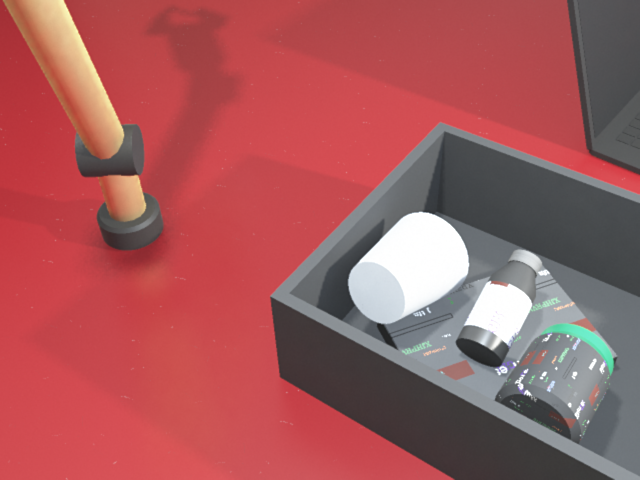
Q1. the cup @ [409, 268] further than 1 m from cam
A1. no

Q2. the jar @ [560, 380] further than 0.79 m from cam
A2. no

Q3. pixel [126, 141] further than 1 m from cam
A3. no

